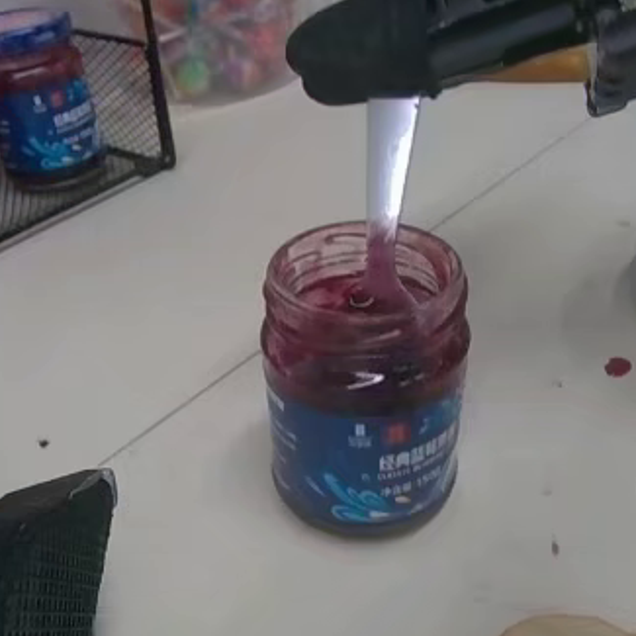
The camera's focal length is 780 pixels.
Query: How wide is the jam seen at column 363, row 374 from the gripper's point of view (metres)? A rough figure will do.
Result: ~0.05 m
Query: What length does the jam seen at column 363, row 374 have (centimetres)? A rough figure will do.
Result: ~9 cm
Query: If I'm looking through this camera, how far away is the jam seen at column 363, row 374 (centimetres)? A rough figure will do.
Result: ~20 cm
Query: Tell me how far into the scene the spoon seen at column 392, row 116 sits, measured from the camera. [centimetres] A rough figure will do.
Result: ~20 cm
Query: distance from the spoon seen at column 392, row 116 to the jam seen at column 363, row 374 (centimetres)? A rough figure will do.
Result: ~7 cm
